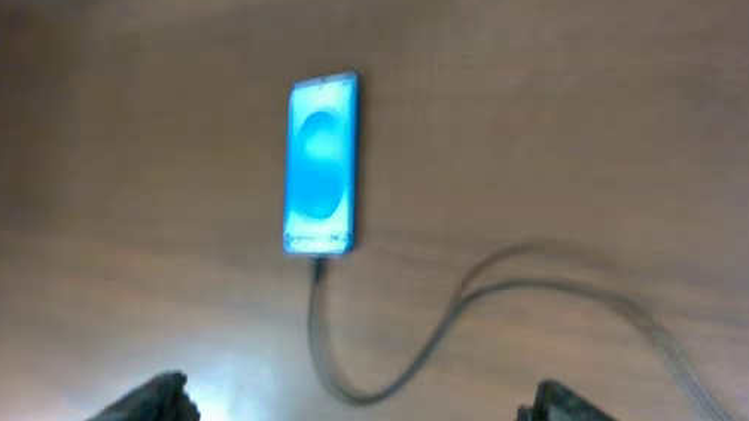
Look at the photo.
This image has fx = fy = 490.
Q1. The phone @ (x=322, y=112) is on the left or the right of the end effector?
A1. left

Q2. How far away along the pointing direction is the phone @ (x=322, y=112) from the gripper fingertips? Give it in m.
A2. 0.376 meters

